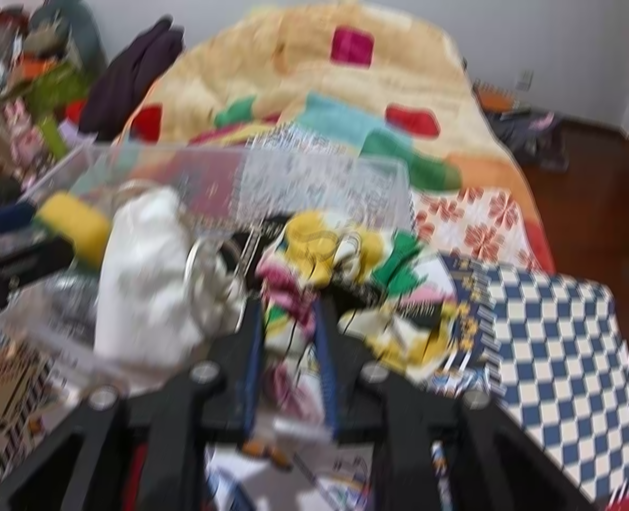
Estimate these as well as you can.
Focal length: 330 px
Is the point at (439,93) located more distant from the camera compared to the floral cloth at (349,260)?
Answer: Yes.
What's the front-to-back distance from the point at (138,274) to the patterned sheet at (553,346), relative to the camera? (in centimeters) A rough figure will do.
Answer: Roughly 9 centimeters.
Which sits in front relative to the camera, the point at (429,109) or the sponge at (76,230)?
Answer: The sponge at (76,230).
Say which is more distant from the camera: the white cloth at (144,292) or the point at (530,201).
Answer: The point at (530,201).
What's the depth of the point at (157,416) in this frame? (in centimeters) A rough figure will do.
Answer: Roughly 6 centimeters.
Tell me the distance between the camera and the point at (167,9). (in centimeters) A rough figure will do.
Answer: Roughly 114 centimeters.
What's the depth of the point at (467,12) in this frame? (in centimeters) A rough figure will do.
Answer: Roughly 107 centimeters.
